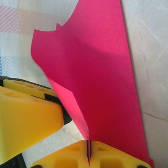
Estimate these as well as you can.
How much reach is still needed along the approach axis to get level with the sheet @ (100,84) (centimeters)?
About 1.5 centimeters.
